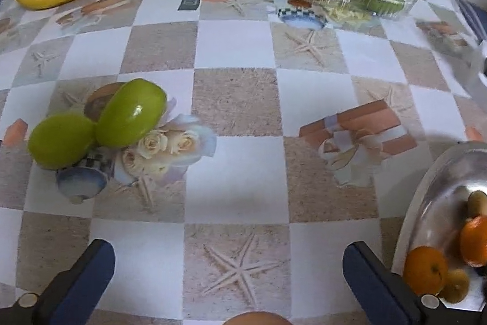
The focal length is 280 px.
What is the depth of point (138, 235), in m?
0.164
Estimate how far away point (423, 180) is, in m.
0.143
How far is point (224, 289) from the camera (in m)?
0.151
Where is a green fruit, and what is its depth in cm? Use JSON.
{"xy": [135, 109], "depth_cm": 16.5}
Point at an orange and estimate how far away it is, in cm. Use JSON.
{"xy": [427, 267], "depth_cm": 12.5}
